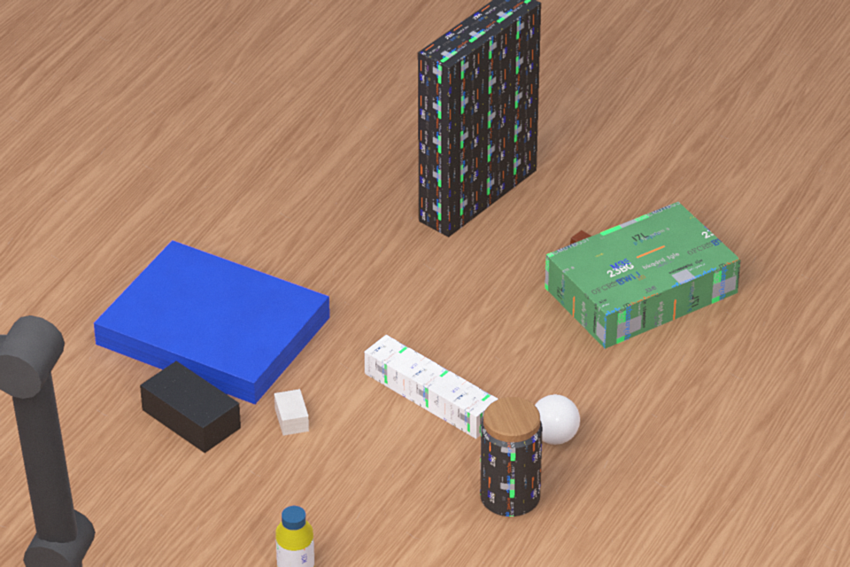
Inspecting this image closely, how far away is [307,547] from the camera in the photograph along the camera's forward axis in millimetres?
3620

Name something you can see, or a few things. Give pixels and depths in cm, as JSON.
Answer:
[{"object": "bottle", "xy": [294, 539], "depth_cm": 360.7}, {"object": "box", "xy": [428, 384], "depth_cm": 387.0}]

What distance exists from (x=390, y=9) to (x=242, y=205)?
52.9 centimetres

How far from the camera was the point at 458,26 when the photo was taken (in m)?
4.042

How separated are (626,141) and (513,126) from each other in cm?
23.4

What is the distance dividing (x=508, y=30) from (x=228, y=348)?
59.0 centimetres

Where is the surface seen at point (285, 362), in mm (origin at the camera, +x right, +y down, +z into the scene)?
(-188, 107, 3947)

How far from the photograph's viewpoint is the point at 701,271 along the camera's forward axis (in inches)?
157.93

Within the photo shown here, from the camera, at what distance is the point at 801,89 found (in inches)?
174.30

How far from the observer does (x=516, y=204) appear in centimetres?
422.2

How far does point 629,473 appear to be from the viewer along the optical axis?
3.802 metres

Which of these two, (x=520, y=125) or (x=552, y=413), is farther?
(x=520, y=125)

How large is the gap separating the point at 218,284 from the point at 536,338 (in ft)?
1.450

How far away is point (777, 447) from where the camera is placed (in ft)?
12.590

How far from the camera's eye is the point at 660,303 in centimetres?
399.2

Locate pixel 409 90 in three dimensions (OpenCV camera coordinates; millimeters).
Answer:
(-23, -291, 4428)

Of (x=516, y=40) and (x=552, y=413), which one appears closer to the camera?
(x=552, y=413)

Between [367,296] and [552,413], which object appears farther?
[367,296]
